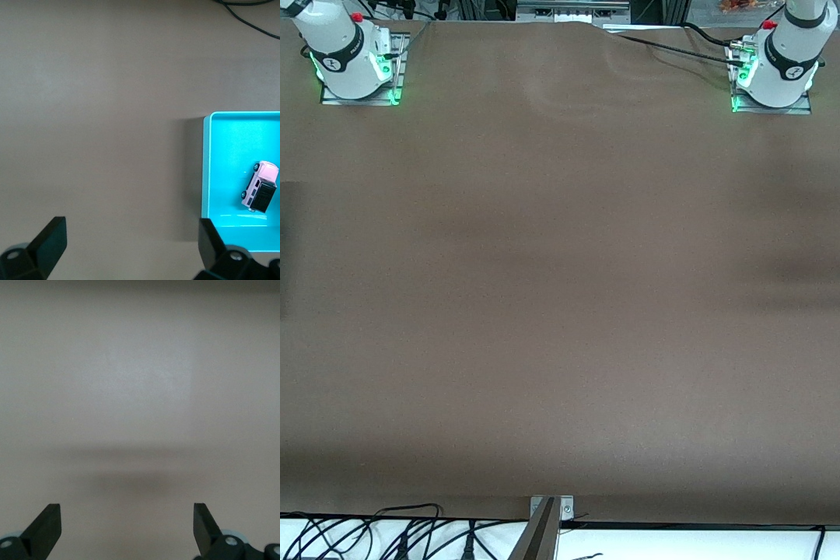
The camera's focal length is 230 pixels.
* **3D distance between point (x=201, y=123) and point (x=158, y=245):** 329 millimeters
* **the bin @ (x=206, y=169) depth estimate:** 476 millimeters
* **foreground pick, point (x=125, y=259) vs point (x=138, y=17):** point (x=138, y=17)
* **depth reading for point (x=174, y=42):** 507 millimeters
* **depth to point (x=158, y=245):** 573 millimeters
